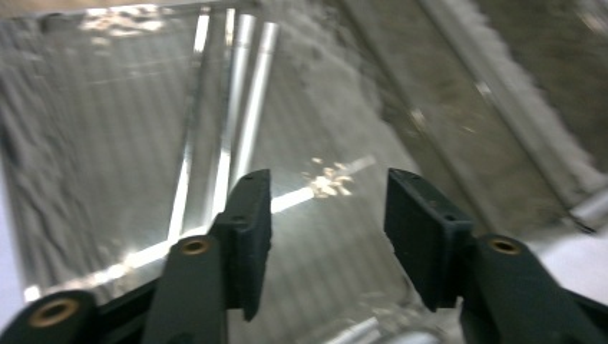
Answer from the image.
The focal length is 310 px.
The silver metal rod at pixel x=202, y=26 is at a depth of 22.9 cm.
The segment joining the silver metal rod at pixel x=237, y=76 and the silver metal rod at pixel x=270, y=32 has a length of 5.2 cm.
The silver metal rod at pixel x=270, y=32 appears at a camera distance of 24.0 cm.
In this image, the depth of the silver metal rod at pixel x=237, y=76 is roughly 21.7 cm.
